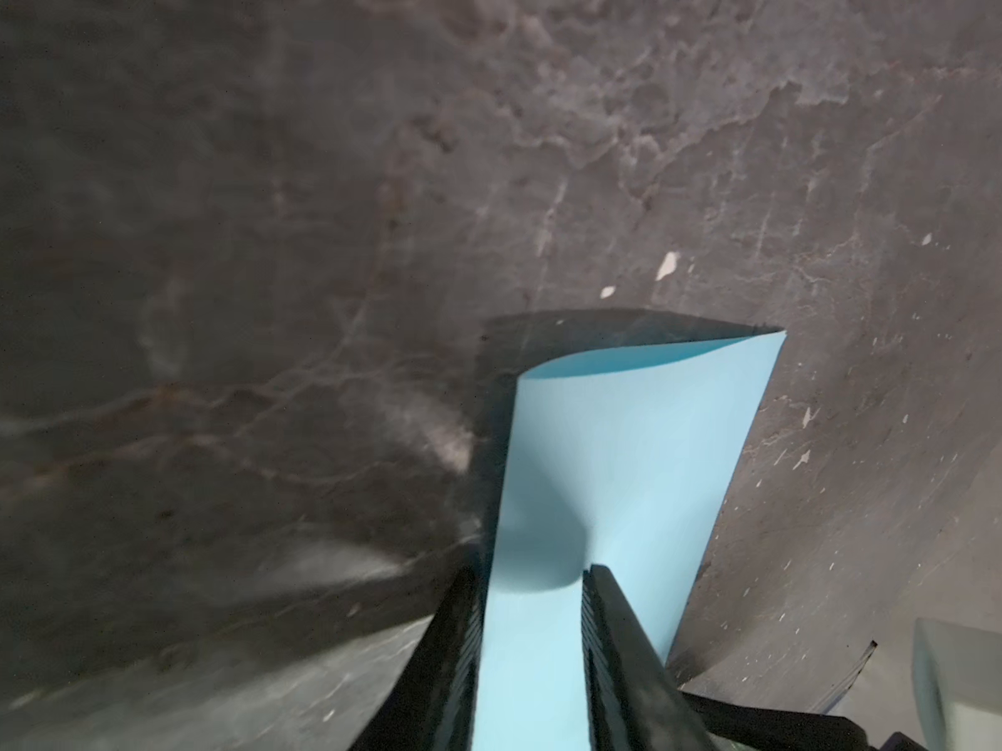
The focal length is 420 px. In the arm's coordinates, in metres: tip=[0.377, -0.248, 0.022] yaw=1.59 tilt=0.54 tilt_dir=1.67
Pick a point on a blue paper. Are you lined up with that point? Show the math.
Blue paper: pixel (632, 420)
Going straight down, the gripper lands at: (510, 569)
Error right in the image ~ 0.035 m
Error up in the image ~ 0.029 m
Image right, in the arm's axes = (cos(yaw), sin(yaw)) = (cos(1.59), sin(1.59)) = (-0.019, 1.000)
Image up, in the arm's axes = (-sin(yaw), cos(yaw)) = (-1.000, -0.019)
Move = error right * image right + error up * image up = 0.035 * (-0.019, 1.000) + 0.029 * (-1.000, -0.019) = (-0.030, 0.034) m
New position = tip + move = (0.377, -0.248) + (-0.030, 0.034) = (0.347, -0.214) m
Distance to move = sqrt((-0.030)**2 + 0.034**2) = 0.045 m
Lined up (within 0.02 m)? 0.045 >= 0.02, so no
